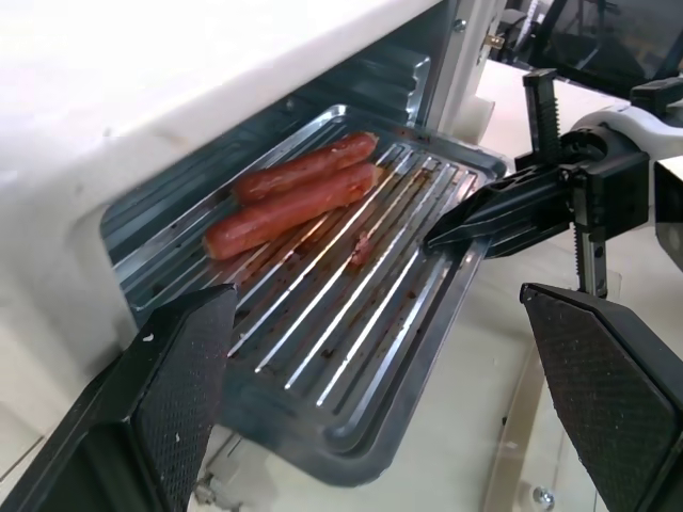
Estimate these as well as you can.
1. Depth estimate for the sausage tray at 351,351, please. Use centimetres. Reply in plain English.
It's 17.8cm away.
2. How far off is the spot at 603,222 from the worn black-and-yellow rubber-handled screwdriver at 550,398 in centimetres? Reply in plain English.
I can't find the worn black-and-yellow rubber-handled screwdriver in this picture.
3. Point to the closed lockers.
This photo doesn't show any closed lockers.
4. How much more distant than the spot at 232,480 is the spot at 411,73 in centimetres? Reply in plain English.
8.3cm, approximately.
